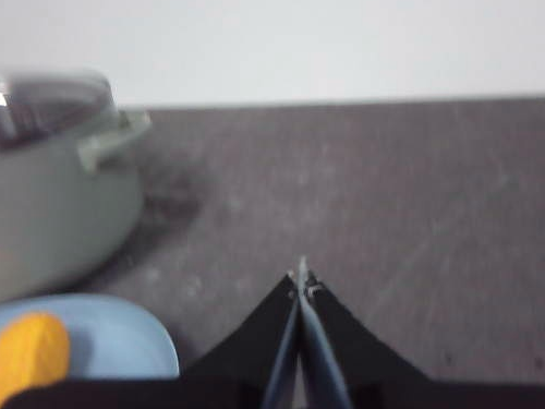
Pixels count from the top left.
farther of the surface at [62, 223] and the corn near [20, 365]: the surface at [62, 223]
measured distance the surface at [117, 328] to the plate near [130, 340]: 0.6 inches
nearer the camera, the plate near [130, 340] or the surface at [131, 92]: the plate near [130, 340]
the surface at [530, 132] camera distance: 22.8 inches
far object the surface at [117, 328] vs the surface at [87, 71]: the surface at [87, 71]
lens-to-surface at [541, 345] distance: 11.8 inches
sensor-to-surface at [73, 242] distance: 14.6 inches
